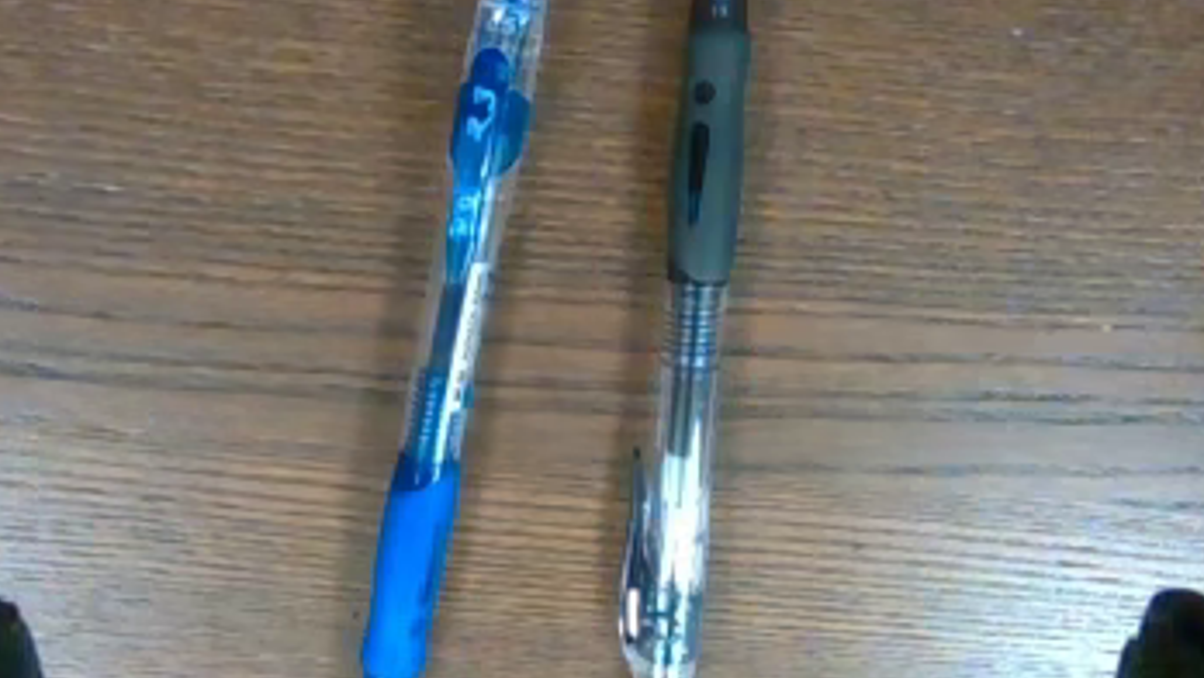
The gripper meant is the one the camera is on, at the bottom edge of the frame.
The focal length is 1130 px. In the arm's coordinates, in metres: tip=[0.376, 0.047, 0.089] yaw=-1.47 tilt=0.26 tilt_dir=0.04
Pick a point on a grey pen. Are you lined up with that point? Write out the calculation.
Grey pen: pixel (672, 486)
Spot straight below the gripper: (579, 346)
Offset right in the image ≈ 0.016 m
Offset up in the image ≈ -0.023 m
Image right, in the arm's axes = (cos(yaw), sin(yaw)) = (cos(-1.47), sin(-1.47)) = (0.101, -0.995)
Image up, in the arm's axes = (-sin(yaw), cos(yaw)) = (0.995, 0.101)
Move = offset right × image right + offset up × image up = 0.016 × (0.101, -0.995) + (-0.023) × (0.995, 0.101) = (-0.021, -0.018) m
Target = tip + move = (0.376, 0.047) + (-0.021, -0.018) = (0.355, 0.029) m
Distance to move = √((-0.021)² + (-0.018)²) = 0.028 m
Lined up (within 0.02 m)? 0.028 ≥ 0.02, so no
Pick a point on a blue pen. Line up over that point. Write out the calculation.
Blue pen: pixel (510, 12)
Spot straight below the gripper: (579, 346)
Offset right in the image ≈ -0.010 m
Offset up in the image ≈ 0.055 m
Image right, in the arm's axes = (cos(yaw), sin(yaw)) = (cos(-1.47), sin(-1.47)) = (0.101, -0.995)
Image up, in the arm's axes = (-sin(yaw), cos(yaw)) = (0.995, 0.101)
Move = offset right × image right + offset up × image up = -0.010 × (0.101, -0.995) + 0.055 × (0.995, 0.101) = (0.054, 0.016) m
Target = tip + move = (0.376, 0.047) + (0.054, 0.016) = (0.430, 0.063) m
Distance to move = √(0.054² + 0.016²) = 0.056 m
Lined up before moving (within 0.02 m)? 0.056 ≥ 0.02, so no
